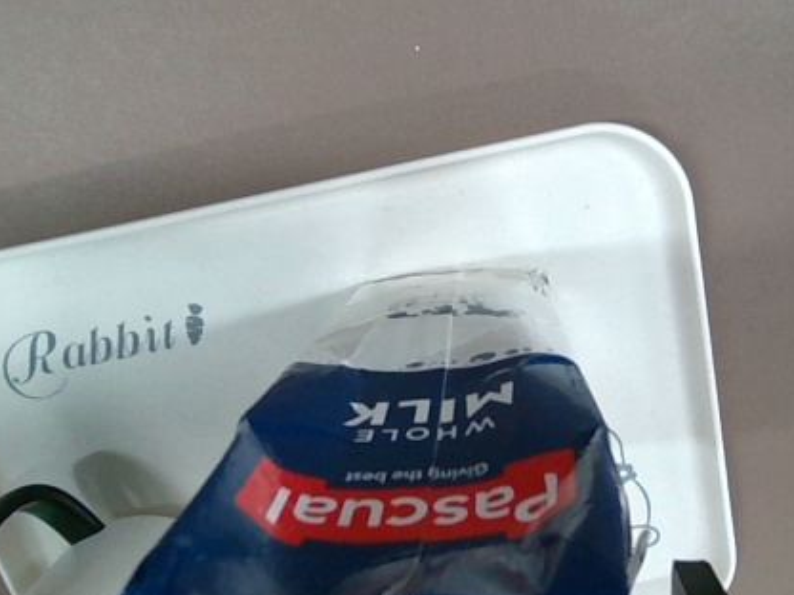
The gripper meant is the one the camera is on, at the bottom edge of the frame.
Where's the tray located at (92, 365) relative to you, gripper frame, all three ways?
(A) right by 151 mm / down by 21 mm / forward by 132 mm (B) left by 151 mm / down by 21 mm / forward by 132 mm (C) left by 151 mm / up by 21 mm / forward by 132 mm (D) right by 151 mm / up by 21 mm / forward by 132 mm
=> C
